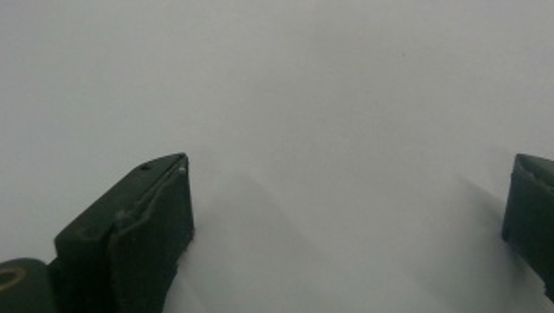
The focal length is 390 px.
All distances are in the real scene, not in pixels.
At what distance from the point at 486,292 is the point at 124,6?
0.516 ft

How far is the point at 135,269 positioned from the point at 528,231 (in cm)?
7.8

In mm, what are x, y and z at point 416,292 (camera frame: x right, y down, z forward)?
(38, 37, 102)

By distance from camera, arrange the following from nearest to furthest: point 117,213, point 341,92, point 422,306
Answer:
point 117,213
point 422,306
point 341,92

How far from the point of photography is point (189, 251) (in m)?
0.097

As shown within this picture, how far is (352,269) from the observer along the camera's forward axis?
4.17 inches

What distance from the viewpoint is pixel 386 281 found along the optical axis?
0.340 ft

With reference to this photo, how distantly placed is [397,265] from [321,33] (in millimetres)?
84

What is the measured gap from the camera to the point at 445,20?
5.40 inches

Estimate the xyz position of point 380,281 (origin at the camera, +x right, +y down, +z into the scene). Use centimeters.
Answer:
(2.8, 3.4, 10.4)

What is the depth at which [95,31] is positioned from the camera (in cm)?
14.9

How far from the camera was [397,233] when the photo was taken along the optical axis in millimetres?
109

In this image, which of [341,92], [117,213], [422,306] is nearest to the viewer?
[117,213]

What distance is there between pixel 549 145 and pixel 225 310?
10.8 centimetres

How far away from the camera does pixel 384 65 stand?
0.131 metres

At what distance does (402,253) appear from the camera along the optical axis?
10.7 cm

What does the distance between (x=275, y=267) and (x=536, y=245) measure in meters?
0.064

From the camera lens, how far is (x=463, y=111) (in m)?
0.122

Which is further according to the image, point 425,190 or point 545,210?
point 425,190

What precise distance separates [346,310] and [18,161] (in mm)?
109

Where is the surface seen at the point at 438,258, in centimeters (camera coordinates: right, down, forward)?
(4.5, 2.9, 10.5)

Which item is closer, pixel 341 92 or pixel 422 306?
pixel 422 306

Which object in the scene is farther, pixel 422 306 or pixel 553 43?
pixel 553 43
